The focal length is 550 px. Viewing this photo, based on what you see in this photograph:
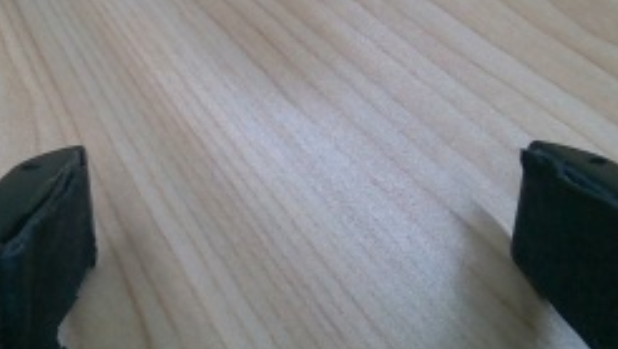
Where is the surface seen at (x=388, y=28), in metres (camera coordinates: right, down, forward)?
(0.018, -0.034, 0.129)

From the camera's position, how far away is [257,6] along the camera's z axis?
12.9cm

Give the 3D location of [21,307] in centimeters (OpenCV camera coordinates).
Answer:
(-3.2, 1.5, 6.0)

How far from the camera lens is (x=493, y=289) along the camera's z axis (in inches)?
4.15

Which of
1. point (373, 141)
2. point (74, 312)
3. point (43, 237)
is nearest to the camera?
point (43, 237)

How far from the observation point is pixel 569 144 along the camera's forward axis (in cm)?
12.0

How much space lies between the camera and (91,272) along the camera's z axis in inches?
3.88

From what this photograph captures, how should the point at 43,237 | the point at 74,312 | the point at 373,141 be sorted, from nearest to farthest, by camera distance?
the point at 43,237 < the point at 74,312 < the point at 373,141

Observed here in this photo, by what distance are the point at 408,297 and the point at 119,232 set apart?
0.055 metres

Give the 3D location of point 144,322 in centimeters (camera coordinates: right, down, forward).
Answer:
(-2.9, 2.6, 9.6)

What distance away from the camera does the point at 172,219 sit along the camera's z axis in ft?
0.342

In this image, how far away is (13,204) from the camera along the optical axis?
0.214 ft

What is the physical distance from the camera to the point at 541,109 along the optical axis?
0.405ft

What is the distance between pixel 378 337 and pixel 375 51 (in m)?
0.063

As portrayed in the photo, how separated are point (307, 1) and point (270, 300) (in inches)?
2.83

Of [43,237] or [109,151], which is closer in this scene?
[43,237]

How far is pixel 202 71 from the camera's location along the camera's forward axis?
11.9 cm

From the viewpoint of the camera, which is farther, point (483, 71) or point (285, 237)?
point (483, 71)

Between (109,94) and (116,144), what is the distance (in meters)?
0.013

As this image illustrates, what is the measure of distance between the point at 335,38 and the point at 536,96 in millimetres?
46

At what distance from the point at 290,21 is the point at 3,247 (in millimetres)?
87

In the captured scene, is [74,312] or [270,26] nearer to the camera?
[74,312]

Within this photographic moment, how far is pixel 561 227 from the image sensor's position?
0.082m
